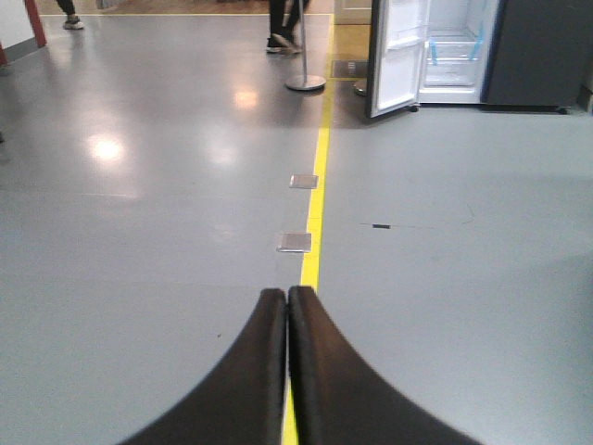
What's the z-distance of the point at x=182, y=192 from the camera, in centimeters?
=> 196.9
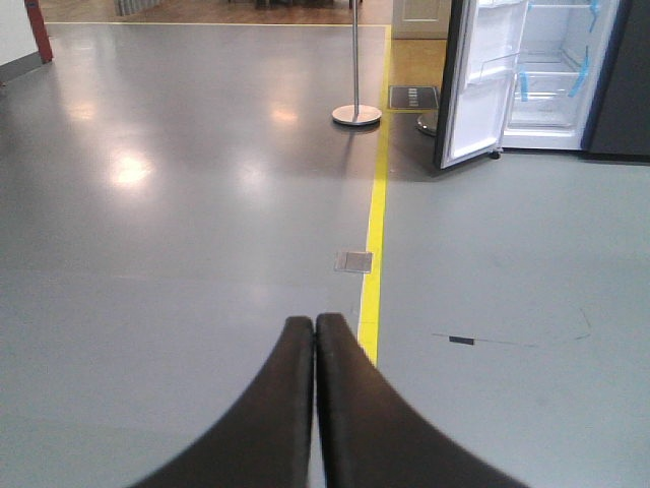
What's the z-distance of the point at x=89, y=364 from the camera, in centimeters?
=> 130.6
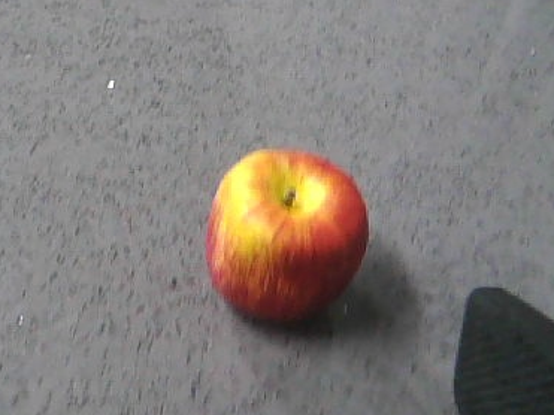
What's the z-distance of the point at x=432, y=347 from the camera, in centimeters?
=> 35.5
